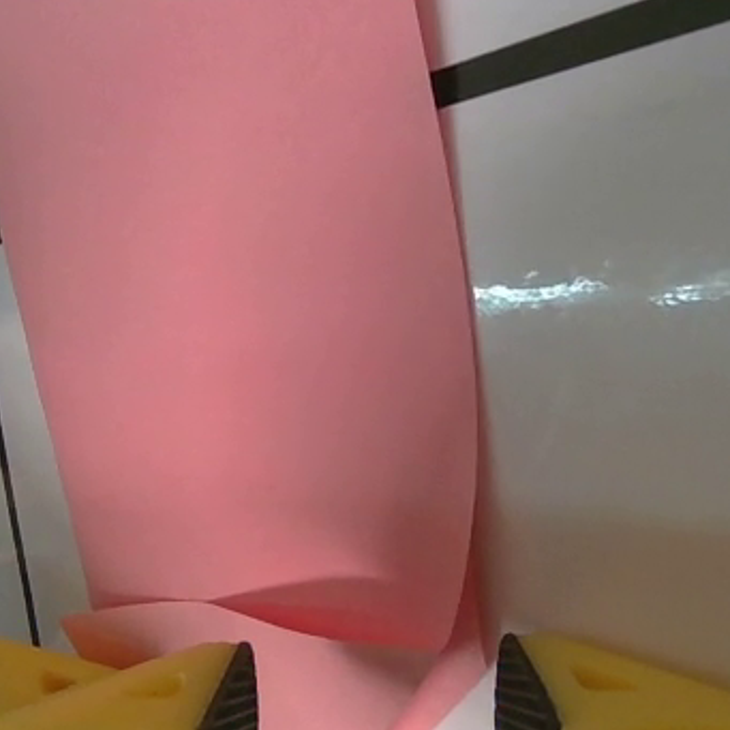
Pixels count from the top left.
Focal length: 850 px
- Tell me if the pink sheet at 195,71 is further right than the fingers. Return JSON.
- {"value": false}
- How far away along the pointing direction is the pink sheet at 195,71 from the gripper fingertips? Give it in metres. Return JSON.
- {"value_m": 0.054}
